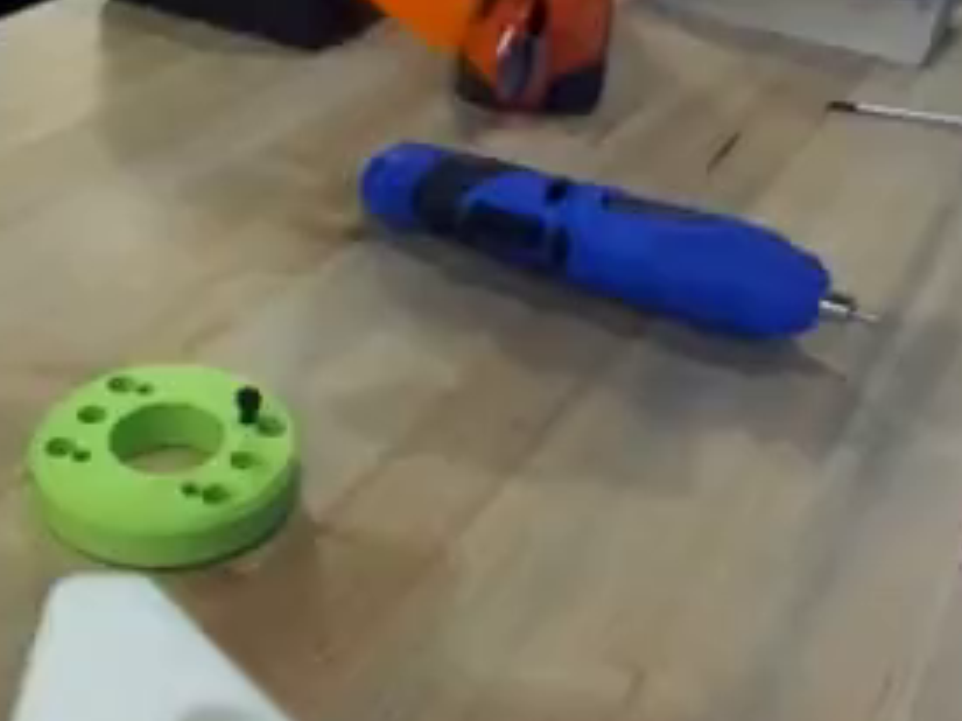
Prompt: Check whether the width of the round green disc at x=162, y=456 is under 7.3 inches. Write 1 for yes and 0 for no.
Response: 1

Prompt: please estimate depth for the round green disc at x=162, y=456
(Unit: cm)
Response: 44.3 centimeters

